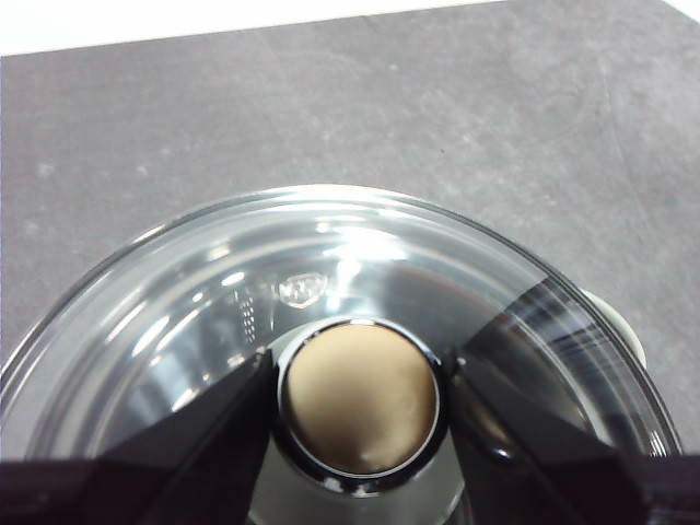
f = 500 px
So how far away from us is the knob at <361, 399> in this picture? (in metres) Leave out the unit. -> 0.11
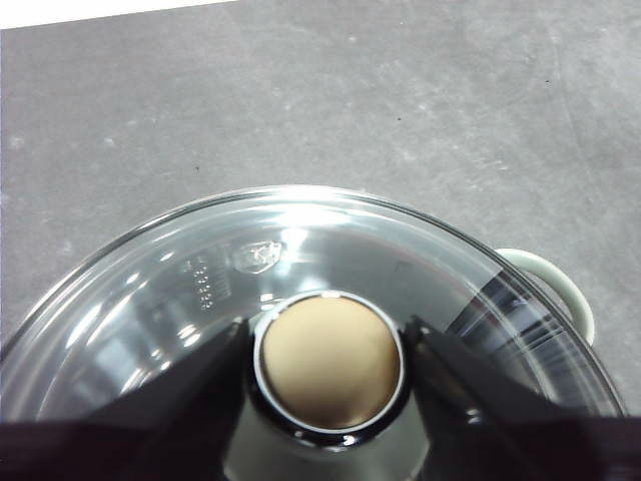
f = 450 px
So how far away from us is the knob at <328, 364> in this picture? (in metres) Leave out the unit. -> 0.11
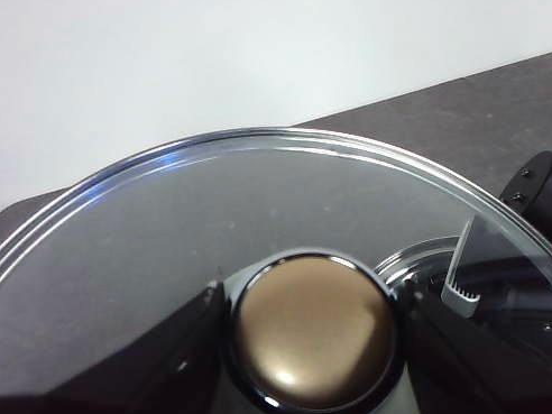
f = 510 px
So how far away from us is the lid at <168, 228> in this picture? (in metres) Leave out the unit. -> 0.18
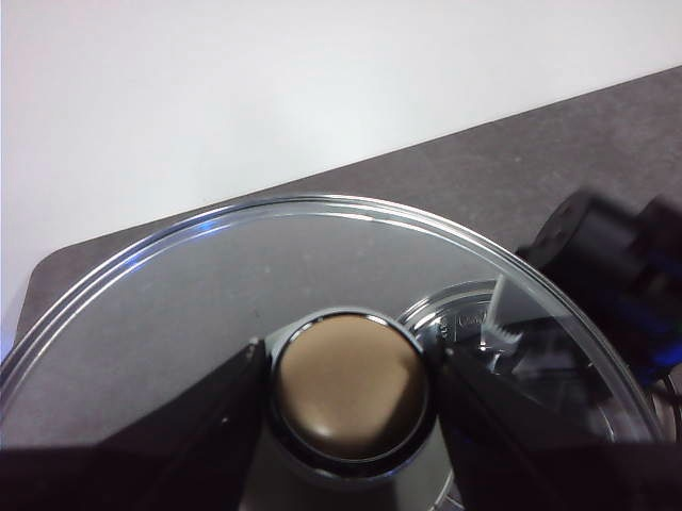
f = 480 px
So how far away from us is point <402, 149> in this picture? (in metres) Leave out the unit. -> 0.90
